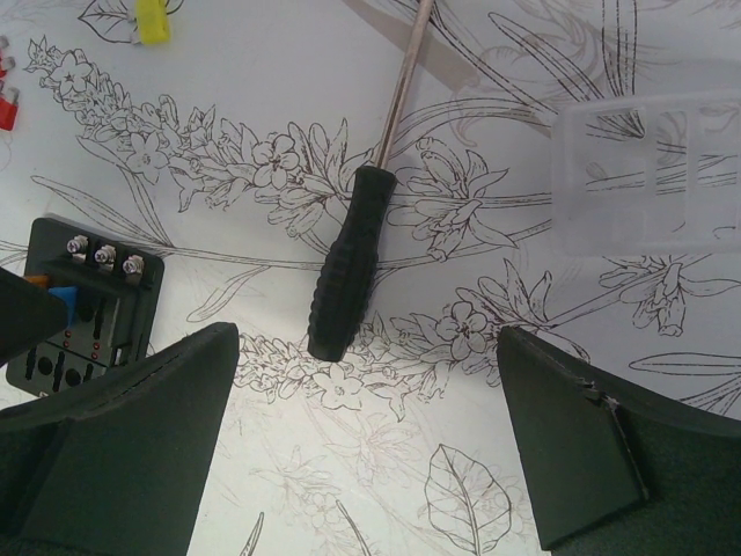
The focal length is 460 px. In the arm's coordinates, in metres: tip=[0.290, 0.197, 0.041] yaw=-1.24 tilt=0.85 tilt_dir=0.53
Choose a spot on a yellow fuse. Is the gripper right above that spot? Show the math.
Yellow fuse: pixel (153, 23)
Where the gripper would land: (379, 321)
Offset right in the image ≈ -0.095 m
Offset up in the image ≈ 0.125 m
Image right, in the arm's axes = (cos(yaw), sin(yaw)) = (cos(-1.24), sin(-1.24)) = (0.325, -0.946)
Image up, in the arm's axes = (-sin(yaw), cos(yaw)) = (0.946, 0.325)
Move = offset right * image right + offset up * image up = -0.095 * (0.325, -0.946) + 0.125 * (0.946, 0.325) = (0.087, 0.130) m
New position = tip + move = (0.290, 0.197) + (0.087, 0.130) = (0.377, 0.327) m
Length of the move = sqrt(0.087^2 + 0.130^2) = 0.156 m
Lined up (within 0.02 m)? 0.156 >= 0.02, so no
